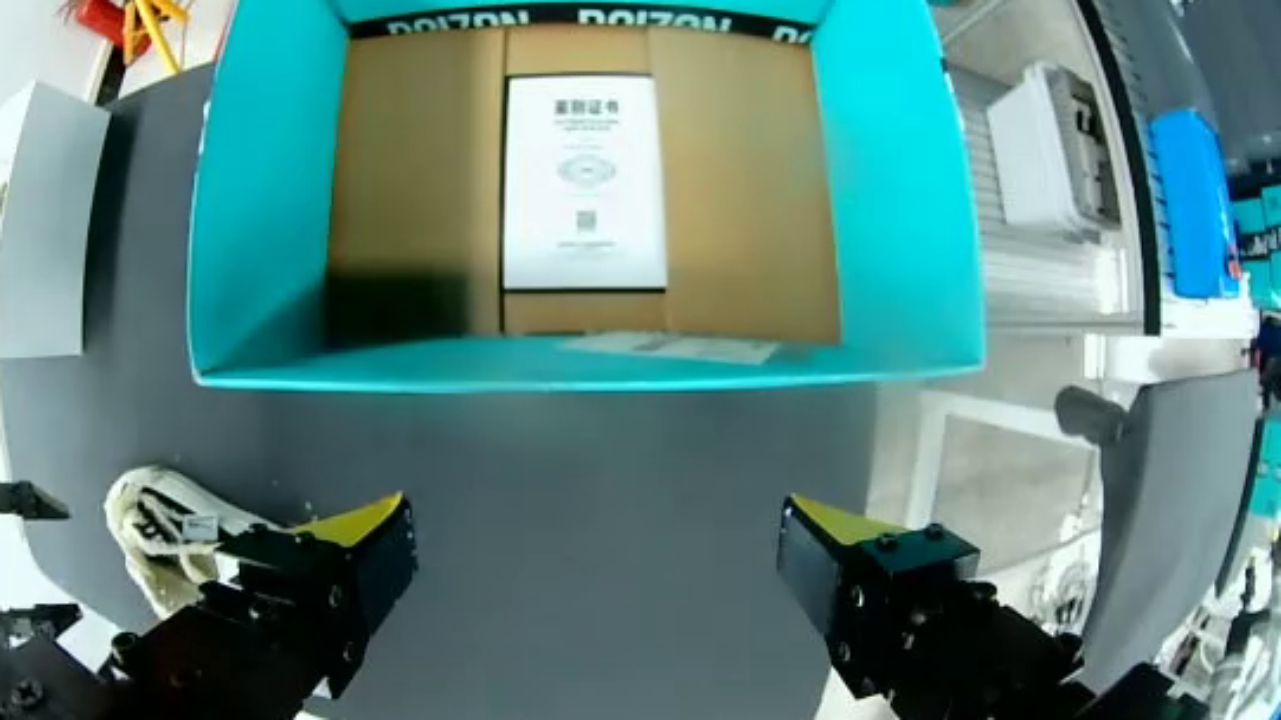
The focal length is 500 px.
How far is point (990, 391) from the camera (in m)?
1.020
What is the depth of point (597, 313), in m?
0.346
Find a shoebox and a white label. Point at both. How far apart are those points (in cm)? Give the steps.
Shoebox: at (744, 214), depth ~ 34.5 cm
White label: at (586, 226), depth ~ 34.7 cm
Gap across the image ~ 11.5 cm
Depth gap = 34.7 - 34.5 = 0.2 cm
Straight-line distance = sqrt(gap across the image**2 + depth gap**2) = sqrt(11.5**2 + 0.2**2) = 11.5 cm
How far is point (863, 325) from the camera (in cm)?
31.5
